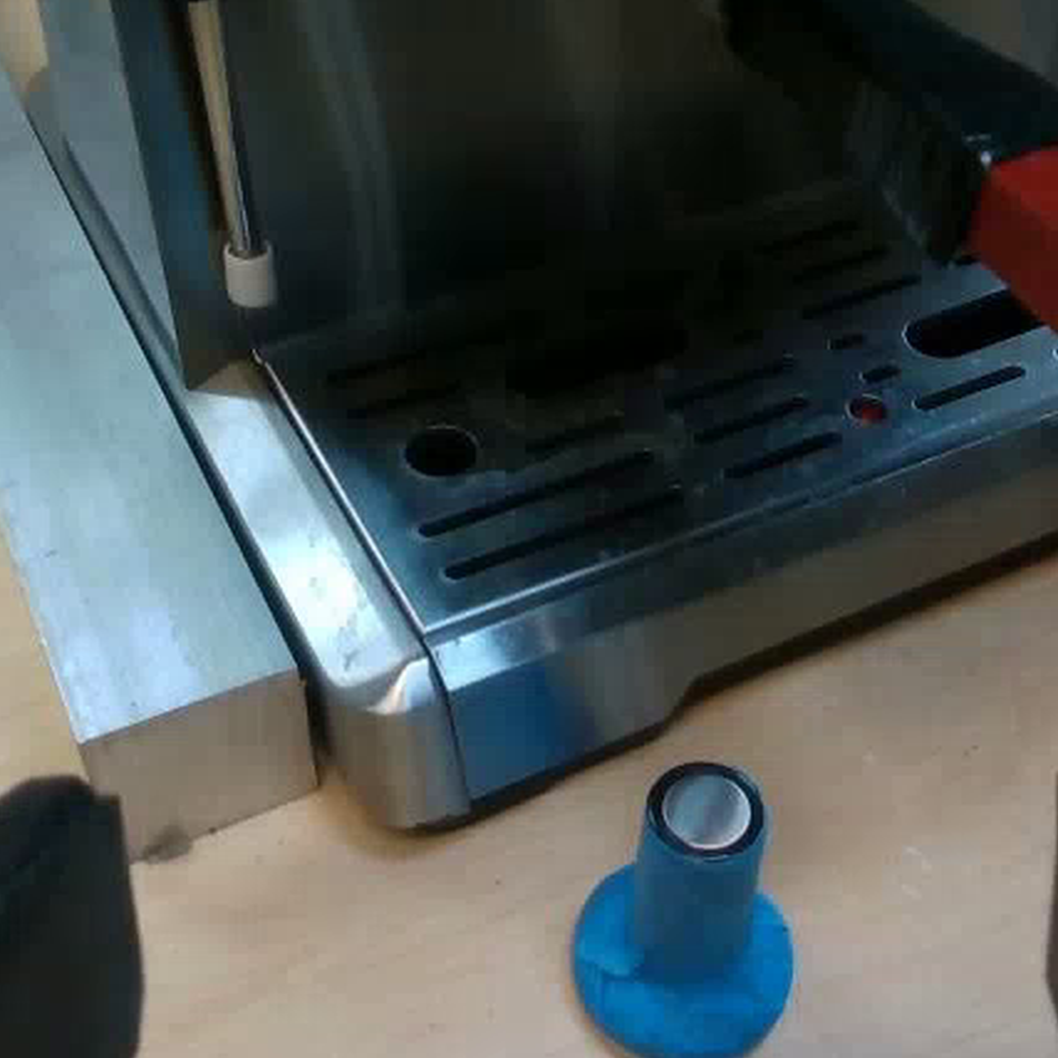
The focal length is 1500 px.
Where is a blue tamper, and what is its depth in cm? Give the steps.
Position in the image: (680, 940)
Endpoints: (573, 940), (772, 903)
Size in the image = √((772 - 573)² + (940 - 903)²) = 202 px
Physical size ≈ 4.6 cm
Depth = focal length × physical size / size in the image = 1500 × 4.6 / 202 = 34.2 cm
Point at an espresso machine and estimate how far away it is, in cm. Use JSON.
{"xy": [657, 377], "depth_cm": 40.6}
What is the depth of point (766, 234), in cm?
45.1
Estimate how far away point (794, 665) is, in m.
0.410
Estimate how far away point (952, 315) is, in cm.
43.1
